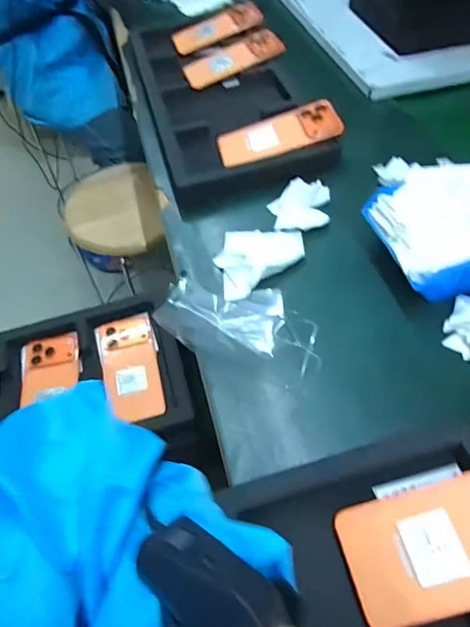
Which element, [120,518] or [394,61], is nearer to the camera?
[120,518]

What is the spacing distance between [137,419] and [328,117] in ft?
1.523

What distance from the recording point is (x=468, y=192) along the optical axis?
0.439 meters

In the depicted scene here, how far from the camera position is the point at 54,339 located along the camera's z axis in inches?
25.31

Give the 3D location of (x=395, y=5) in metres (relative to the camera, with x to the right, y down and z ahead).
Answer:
(0.269, -0.515, 0.727)

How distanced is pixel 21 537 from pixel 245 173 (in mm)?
467

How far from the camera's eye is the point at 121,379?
0.587 m

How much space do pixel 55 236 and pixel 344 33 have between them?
175.3 cm

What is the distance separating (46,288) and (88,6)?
1332mm

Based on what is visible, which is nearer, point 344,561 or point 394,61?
point 344,561

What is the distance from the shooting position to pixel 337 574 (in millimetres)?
311

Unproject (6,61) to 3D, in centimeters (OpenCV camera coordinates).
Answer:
(-54.8, -60.4, 104.3)

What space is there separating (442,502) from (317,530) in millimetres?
93

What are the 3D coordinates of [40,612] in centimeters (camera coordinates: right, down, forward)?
(-8.7, 13.3, 19.3)

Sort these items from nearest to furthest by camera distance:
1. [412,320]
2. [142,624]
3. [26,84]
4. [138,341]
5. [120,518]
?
[142,624], [120,518], [412,320], [138,341], [26,84]

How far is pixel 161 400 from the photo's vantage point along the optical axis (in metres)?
0.578

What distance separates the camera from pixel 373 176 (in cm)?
54.8

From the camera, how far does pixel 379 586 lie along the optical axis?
0.299m

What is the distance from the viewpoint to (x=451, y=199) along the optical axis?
0.441m

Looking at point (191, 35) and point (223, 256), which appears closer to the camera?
point (223, 256)

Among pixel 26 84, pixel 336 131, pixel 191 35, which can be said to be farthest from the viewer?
pixel 26 84

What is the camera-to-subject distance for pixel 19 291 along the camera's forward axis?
211.9 cm

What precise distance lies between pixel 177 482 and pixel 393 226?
32.3 centimetres
